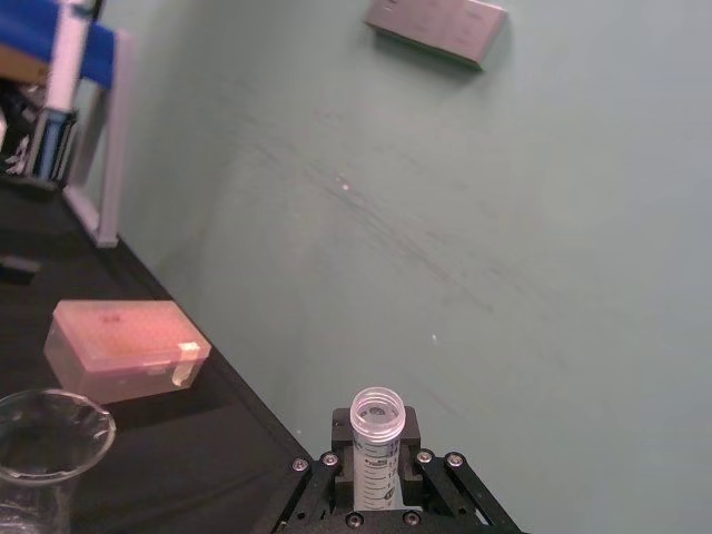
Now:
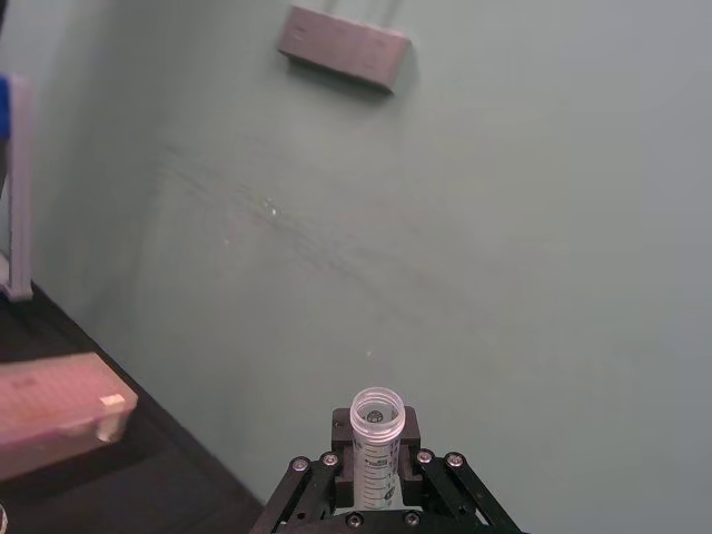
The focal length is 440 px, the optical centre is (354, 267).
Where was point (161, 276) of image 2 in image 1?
[229, 243]
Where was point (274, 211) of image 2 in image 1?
[345, 187]
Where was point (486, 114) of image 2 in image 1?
[585, 96]
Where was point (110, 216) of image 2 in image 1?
[186, 182]
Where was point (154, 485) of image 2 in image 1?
[220, 435]
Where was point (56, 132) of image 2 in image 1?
[143, 99]
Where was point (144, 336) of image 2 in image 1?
[207, 300]
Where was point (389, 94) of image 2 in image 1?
[479, 70]
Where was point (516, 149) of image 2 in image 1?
[616, 135]
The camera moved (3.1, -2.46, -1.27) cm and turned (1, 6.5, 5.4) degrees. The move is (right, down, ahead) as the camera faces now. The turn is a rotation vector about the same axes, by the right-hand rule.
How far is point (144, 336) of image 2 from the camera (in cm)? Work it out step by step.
In image 1: (207, 300)
Lens distortion: small
Without the rotation = (207, 300) rotated by (-1, -6.5, -5.4) degrees = (153, 326)
Parallax in y = 326 - 336 = -10 px
Pixels from centre = 326 - 267 = 59 px
Depth = (focal length · move down - pixels from centre · move ahead) / parallax = (440 · (-2.46) - 59 · (-1.27)) / (-10) = (-1082.4 - (-74.93)) / (-10) = -1007.47 / (-10) = 100.7 cm
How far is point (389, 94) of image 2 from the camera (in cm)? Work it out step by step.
In image 1: (479, 70)
Lens distortion: small
Without the rotation = (479, 70) rotated by (-1, -6.5, -5.4) degrees = (408, 75)
Parallax in x = 408 - 389 = 19 px
Pixels from centre = 408 - 354 = 54 px
Depth = (focal length · move right - pixels from centre · move ahead) / parallax = (440 · 3.1 - 54 · (-1.27)) / 19 = (1364 - (-68.58)) / 19 = 1432.58 / 19 = 75.4 cm
